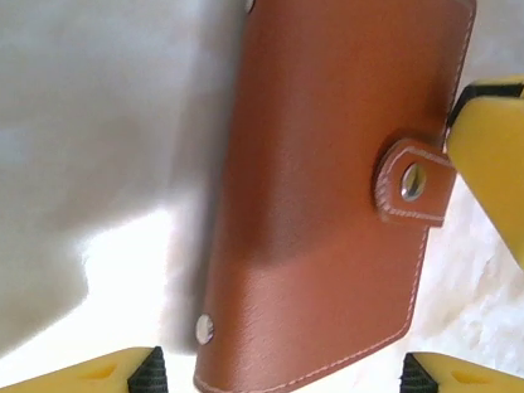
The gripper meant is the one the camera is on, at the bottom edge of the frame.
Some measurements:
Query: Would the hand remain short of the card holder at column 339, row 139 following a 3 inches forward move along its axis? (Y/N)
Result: N
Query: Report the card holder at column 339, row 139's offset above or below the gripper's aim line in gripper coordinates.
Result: 1.3 inches up
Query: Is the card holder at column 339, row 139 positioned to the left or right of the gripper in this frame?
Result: right
